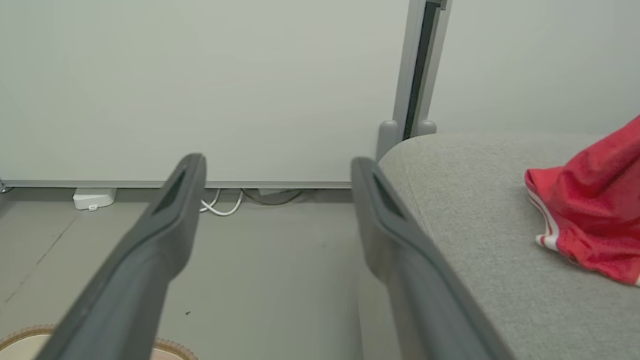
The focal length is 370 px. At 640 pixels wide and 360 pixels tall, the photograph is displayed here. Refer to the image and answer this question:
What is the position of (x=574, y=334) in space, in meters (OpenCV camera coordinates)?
(0.167, 0.102, 0.263)

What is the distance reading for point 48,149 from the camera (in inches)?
30.66

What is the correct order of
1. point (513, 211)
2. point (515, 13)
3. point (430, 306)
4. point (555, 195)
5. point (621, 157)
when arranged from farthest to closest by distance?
point (515, 13) → point (513, 211) → point (555, 195) → point (621, 157) → point (430, 306)

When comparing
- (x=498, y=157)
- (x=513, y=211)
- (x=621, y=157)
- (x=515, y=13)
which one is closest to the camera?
(x=621, y=157)

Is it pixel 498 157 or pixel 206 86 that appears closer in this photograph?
pixel 498 157

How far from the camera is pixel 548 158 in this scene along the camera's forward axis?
1.462 feet

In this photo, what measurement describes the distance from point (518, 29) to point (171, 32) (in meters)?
0.650

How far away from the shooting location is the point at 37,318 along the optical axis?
623 millimetres

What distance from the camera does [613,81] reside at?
0.765 metres

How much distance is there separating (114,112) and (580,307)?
0.808 m

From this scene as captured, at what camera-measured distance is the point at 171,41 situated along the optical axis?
2.170ft

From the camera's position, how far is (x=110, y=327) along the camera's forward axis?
6.0cm

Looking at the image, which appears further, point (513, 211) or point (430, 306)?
point (513, 211)

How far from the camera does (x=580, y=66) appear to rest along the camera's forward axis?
742 mm

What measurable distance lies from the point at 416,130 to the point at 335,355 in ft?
1.533

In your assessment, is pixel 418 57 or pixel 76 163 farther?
pixel 76 163

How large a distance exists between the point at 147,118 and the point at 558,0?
2.703 ft

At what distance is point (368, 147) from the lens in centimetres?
82.7

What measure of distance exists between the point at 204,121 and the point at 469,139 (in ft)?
1.710

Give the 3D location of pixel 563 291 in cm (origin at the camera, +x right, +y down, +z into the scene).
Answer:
(17.6, 8.1, 28.9)

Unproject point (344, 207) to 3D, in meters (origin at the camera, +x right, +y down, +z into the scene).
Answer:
(0.056, 0.067, 0.925)

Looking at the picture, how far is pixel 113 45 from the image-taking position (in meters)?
0.658

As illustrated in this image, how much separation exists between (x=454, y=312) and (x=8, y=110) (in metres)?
0.972
